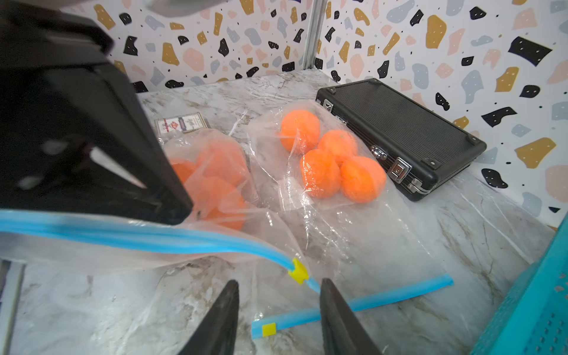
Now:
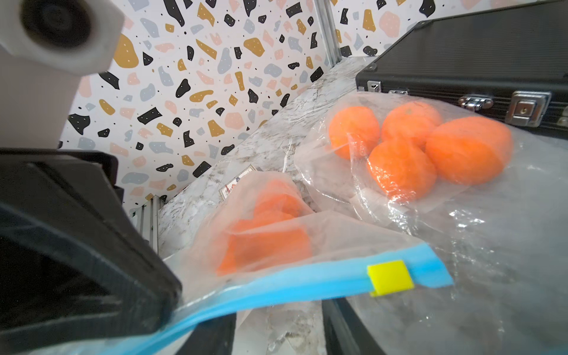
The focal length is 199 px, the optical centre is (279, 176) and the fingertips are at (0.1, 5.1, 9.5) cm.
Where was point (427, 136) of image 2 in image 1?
[345, 159]
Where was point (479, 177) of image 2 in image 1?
[360, 199]
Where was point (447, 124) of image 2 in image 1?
[359, 157]
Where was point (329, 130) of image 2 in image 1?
[284, 120]
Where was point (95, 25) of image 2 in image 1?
out of view
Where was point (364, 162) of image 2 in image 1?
[300, 156]
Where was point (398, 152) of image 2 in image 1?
[324, 160]
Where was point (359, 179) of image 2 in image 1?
[291, 167]
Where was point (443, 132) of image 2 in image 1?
[355, 160]
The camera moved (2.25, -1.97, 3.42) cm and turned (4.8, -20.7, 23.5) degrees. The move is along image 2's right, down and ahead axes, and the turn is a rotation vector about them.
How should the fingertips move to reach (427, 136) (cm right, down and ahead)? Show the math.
Same point in image 1: (345, 159)
Lens distortion: small
Corrected for the turn = (345, 159) rotated by (-4.8, 20.7, -23.5) degrees = (424, 127)
Shift in y = 127 − 136 = -9 px, too small to triangulate
Depth ≈ 21.9 cm
Right of the camera ≈ 16.3 cm
Down from the camera ≈ -4.1 cm
Offset = (right, down, depth) − fingertips = (16.3, -4.1, 21.9) − (0.1, 5.1, 9.5) = (16.2, -9.2, 12.4) cm
Would the fingertips close on that exact spot? no
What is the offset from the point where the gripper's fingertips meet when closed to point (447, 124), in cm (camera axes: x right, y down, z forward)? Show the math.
Same point in image 1: (359, 157)
Lens distortion: small
Corrected for the turn = (359, 157) rotated by (-4.8, 20.7, -23.5) degrees = (442, 117)
Shift in y = 117 − 124 = -7 px, too small to triangulate
Depth ≈ 22.0 cm
Right of the camera ≈ 18.5 cm
Down from the camera ≈ -5.4 cm
Offset = (right, down, depth) − fingertips = (18.5, -5.4, 22.0) − (0.1, 5.1, 9.5) = (18.4, -10.5, 12.5) cm
Would the fingertips close on that exact spot? no
